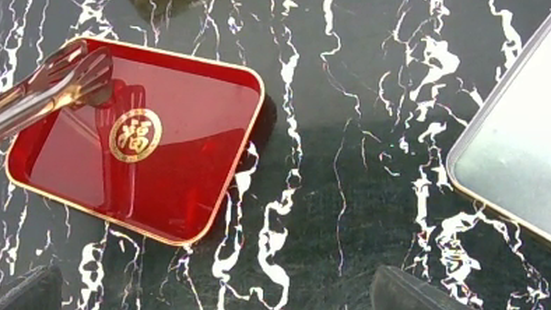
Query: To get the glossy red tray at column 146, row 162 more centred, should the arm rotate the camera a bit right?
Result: no
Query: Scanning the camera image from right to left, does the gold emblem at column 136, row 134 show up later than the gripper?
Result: yes
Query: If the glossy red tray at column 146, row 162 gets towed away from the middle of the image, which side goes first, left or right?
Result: left
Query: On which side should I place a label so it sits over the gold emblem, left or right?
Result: left
